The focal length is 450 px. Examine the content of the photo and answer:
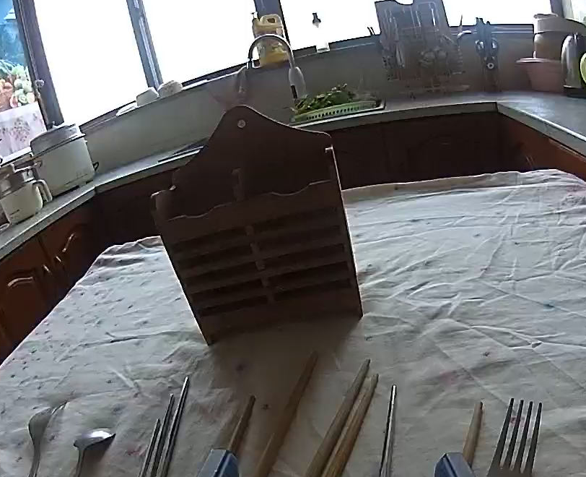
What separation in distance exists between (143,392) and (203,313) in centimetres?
8.5

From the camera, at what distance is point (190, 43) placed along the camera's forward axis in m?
2.08

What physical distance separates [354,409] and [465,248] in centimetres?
24.2

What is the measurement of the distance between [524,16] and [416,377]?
2055 millimetres

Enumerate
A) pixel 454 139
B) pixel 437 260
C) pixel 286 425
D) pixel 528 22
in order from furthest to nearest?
pixel 528 22
pixel 454 139
pixel 437 260
pixel 286 425

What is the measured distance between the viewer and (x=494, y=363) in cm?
26.3

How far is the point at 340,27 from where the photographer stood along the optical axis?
1890mm

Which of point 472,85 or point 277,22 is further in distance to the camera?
point 277,22

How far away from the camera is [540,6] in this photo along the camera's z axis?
64.35 inches

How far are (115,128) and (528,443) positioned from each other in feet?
7.50

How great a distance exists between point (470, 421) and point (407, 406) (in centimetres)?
4.1

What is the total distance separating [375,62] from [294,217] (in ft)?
5.27

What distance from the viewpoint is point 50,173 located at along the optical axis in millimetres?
1783

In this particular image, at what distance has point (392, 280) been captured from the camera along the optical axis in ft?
1.33

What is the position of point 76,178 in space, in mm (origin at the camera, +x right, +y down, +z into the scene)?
(-975, -315, 1852)

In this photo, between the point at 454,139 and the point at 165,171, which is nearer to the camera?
the point at 454,139

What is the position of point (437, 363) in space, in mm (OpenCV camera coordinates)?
(98, 82, 281)

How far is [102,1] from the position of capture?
2.03 m

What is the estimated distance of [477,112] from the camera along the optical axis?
4.046ft

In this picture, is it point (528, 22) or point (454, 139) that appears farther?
point (528, 22)

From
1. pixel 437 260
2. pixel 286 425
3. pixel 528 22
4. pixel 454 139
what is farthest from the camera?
pixel 528 22

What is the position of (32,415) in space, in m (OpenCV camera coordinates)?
(-0.252, 0.149, 0.343)

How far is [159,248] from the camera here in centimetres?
70.1
